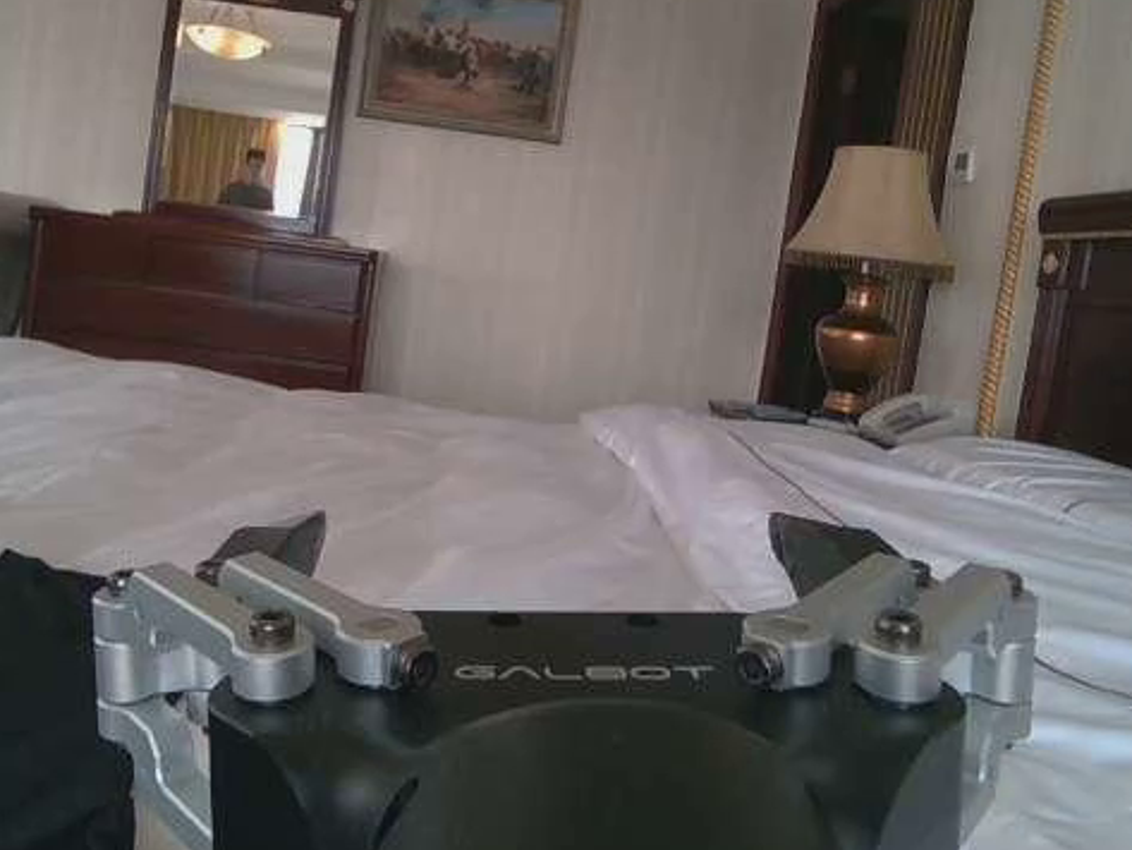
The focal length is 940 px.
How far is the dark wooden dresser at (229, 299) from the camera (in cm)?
314.9
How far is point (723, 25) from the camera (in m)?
3.74
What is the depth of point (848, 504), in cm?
107.0
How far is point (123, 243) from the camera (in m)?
3.16
